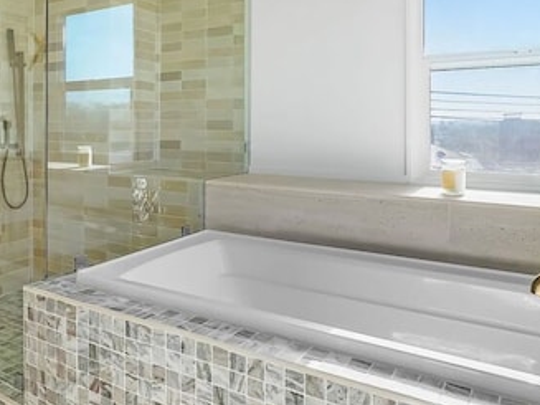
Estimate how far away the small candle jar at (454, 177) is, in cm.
215.4
